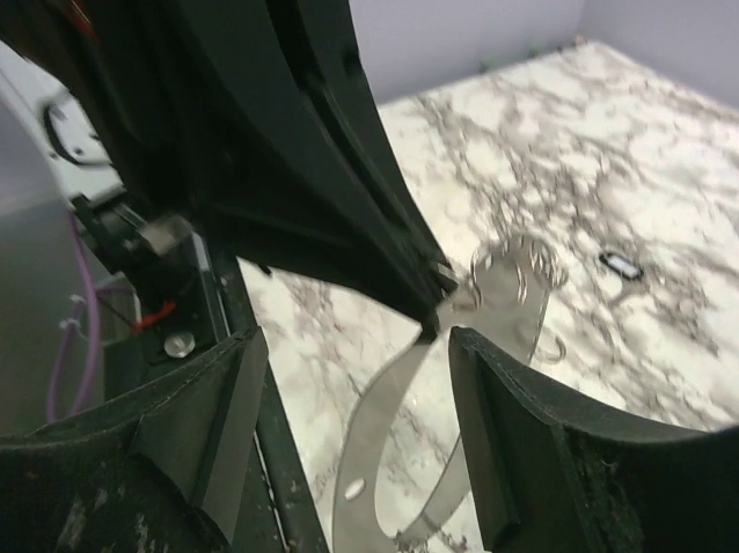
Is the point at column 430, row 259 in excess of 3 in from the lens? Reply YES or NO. YES.
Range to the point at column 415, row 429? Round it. 39 cm.
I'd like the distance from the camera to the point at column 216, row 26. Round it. 9 cm.
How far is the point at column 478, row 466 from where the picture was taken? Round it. 11 cm.
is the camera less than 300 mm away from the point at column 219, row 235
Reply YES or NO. YES.
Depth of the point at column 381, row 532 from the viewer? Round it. 34 cm.
